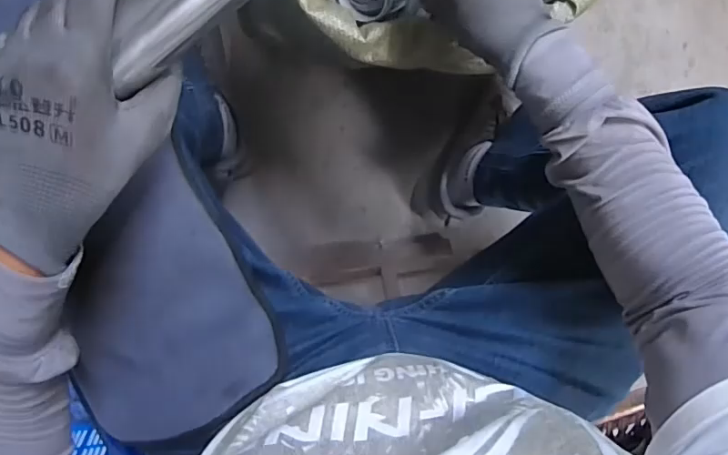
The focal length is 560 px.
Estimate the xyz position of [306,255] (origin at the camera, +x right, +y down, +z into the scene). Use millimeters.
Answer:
(-89, 44, 864)

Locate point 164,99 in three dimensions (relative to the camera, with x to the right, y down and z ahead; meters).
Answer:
(-0.110, -0.067, 0.288)

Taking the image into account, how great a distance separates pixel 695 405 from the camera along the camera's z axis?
26.8 centimetres

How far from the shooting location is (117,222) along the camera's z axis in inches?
13.55

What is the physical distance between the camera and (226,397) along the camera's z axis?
1.305ft

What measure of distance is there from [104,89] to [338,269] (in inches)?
24.93

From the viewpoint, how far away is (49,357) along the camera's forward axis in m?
0.288

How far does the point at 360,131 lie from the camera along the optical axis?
32.35 inches

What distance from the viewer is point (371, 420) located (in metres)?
0.338

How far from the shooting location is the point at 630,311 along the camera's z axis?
1.186 ft

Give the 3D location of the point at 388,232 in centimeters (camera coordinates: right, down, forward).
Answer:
(3.8, 0.8, 86.4)

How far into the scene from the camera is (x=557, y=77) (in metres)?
0.364

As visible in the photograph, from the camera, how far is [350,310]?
1.608 feet
